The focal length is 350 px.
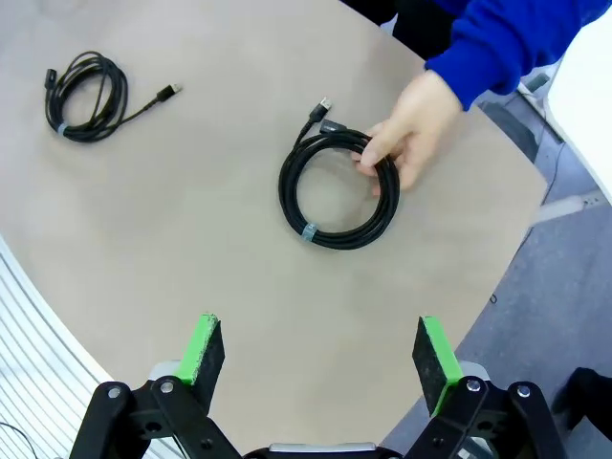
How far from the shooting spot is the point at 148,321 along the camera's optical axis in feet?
1.196

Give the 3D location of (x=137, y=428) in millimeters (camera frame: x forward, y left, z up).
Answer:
(84, 50, -57)

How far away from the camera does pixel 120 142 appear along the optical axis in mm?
391

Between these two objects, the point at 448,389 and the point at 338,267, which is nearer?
the point at 448,389

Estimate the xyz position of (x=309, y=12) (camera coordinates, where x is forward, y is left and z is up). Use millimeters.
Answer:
(447, -4, 333)

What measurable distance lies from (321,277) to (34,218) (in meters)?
0.386

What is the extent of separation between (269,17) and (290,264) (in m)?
0.355

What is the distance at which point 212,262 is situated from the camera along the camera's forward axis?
38.2cm

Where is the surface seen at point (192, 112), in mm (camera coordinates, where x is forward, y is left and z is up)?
(405, 143, 156)

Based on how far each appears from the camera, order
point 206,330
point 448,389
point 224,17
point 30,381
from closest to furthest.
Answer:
point 448,389
point 206,330
point 30,381
point 224,17

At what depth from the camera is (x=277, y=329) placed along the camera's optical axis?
1.243ft

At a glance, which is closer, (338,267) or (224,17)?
(338,267)

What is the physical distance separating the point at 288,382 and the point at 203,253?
174mm

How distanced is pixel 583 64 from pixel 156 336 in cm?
95.3

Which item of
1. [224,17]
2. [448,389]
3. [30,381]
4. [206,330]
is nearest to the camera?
[448,389]

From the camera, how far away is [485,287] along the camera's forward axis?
1.350 ft

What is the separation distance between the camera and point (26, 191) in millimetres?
368

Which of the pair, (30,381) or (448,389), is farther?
(30,381)

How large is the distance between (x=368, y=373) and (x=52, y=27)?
2.405 ft

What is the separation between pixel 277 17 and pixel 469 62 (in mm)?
286

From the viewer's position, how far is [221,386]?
362 mm

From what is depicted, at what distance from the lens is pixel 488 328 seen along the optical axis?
132.1cm

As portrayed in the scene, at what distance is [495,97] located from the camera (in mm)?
1497
